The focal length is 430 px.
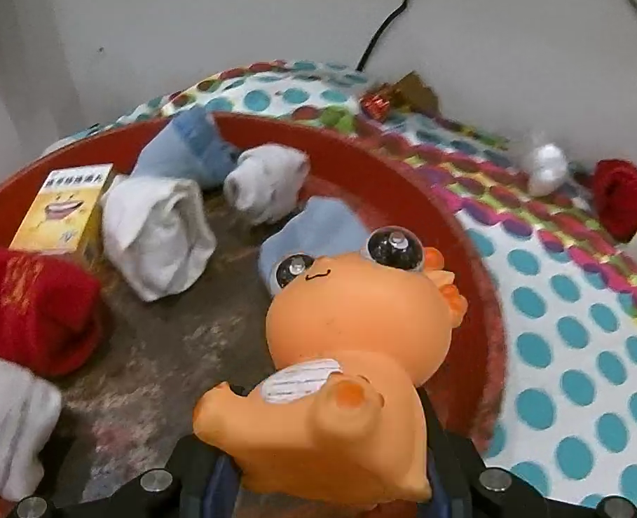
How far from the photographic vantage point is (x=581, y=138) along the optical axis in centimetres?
36.6

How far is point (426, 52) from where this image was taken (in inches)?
15.58

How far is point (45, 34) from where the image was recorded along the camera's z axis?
2.038ft

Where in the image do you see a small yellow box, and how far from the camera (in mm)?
[64, 219], 229 mm

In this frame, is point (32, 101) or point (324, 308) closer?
point (324, 308)

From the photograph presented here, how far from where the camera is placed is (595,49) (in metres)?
0.306

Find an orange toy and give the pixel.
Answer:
[347,366]

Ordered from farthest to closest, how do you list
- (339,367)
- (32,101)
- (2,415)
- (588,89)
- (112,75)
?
(32,101) > (112,75) > (588,89) > (2,415) > (339,367)

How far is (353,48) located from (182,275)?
33.1 centimetres

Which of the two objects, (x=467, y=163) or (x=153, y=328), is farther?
(x=467, y=163)

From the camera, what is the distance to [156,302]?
0.748ft

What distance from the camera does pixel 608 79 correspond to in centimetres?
31.5

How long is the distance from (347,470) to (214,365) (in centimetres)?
13.6

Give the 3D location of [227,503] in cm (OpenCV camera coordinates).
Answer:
(-2.0, 5.3, 8.2)

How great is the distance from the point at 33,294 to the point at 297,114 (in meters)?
0.265

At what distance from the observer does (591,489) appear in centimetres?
16.0

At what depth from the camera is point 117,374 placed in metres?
0.194

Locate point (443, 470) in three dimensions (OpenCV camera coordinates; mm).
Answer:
(26, 43, 79)

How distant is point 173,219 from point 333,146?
0.133 meters
